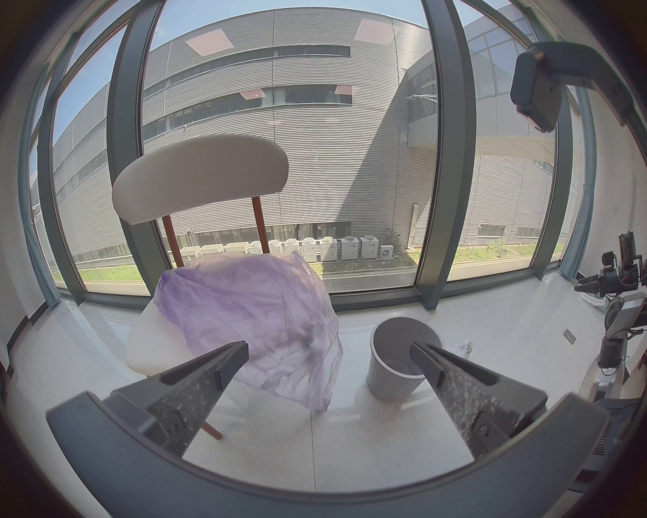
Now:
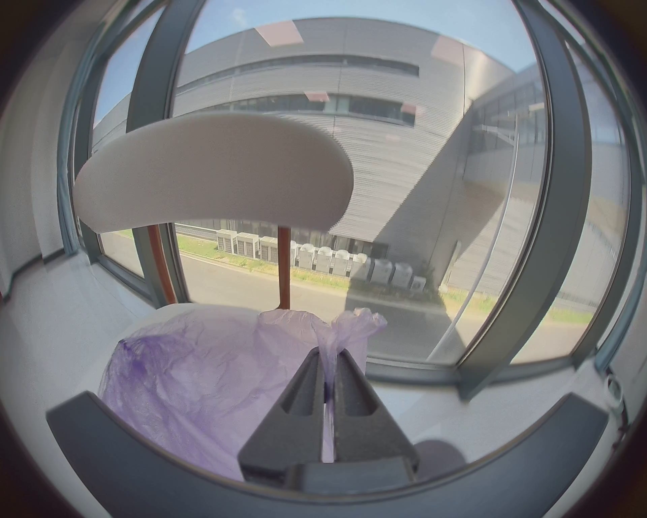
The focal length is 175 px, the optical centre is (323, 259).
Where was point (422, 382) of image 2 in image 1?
[388, 300]
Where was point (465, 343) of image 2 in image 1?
[413, 263]
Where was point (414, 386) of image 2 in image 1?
[383, 306]
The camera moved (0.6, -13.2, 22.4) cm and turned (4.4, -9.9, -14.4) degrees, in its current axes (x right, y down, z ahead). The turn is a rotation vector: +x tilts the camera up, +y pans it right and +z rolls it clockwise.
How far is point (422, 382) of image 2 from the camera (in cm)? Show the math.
Same point in image 1: (388, 300)
Lens distortion: too large to triangulate
Depth by eye ≈ 58.5 cm
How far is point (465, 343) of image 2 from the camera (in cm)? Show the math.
Same point in image 1: (413, 263)
Lens distortion: too large to triangulate
Depth by eye ≈ 58.6 cm
